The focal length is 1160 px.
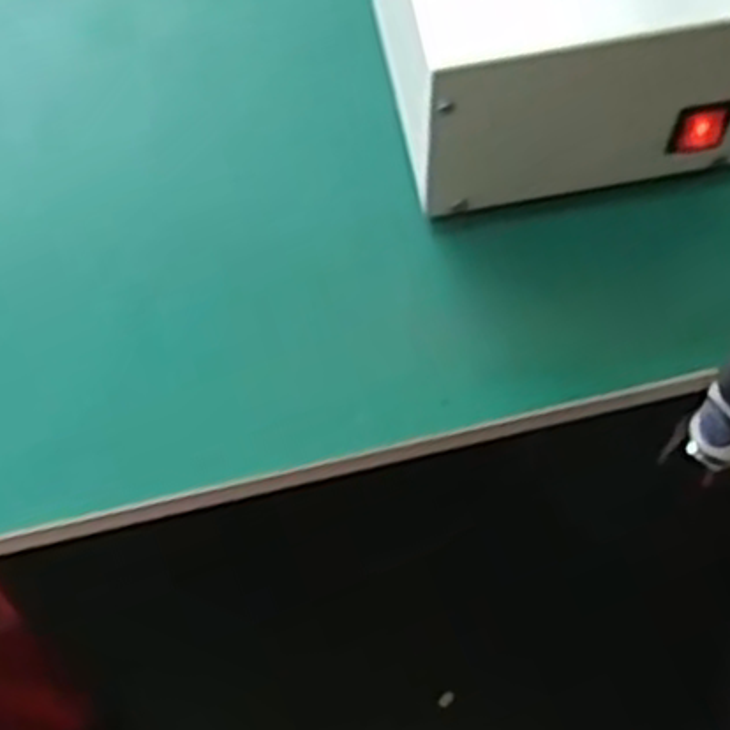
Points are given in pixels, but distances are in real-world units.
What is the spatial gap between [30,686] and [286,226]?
0.694 m

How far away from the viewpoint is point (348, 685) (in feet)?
3.779

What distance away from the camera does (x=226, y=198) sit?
22.35 inches

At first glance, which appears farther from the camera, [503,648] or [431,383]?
[503,648]

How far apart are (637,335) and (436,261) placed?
107mm

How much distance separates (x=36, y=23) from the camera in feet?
1.939

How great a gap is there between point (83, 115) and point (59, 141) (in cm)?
1.8

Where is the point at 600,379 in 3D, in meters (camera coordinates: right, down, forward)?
(0.116, 0.008, 0.572)

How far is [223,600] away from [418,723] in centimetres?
23.5

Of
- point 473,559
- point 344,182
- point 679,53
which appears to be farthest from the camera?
point 473,559

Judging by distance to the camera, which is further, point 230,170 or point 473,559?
point 473,559

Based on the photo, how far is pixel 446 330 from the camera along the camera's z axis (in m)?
0.560

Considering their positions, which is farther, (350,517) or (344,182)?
(350,517)

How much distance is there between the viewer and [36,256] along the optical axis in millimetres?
564

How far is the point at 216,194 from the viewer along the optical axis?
1.864 ft

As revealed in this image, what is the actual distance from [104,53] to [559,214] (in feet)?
0.765

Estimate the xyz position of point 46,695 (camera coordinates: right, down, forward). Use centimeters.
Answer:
(-30.4, 31.6, 108.7)

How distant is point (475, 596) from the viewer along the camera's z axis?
1.102 m

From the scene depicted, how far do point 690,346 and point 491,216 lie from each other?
0.118 meters

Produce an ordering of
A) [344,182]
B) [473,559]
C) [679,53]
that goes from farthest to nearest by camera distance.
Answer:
[473,559]
[344,182]
[679,53]

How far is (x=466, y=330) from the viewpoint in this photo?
56.1cm

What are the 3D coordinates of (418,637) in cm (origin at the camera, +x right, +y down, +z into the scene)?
(5.4, 27.5, 114.8)

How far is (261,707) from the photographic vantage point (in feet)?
3.772
